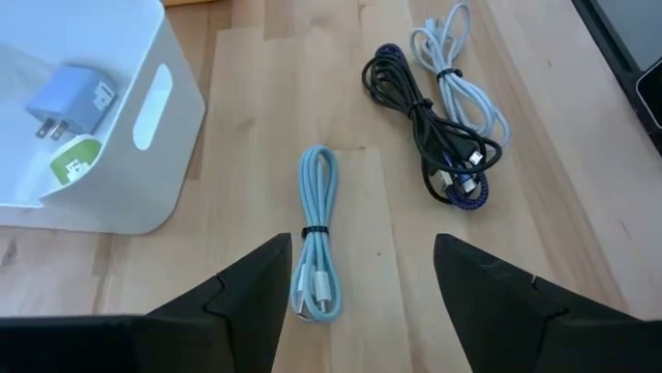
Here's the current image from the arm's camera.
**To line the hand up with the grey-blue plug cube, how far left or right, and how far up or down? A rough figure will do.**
That's 8 inches left and 1 inch up.

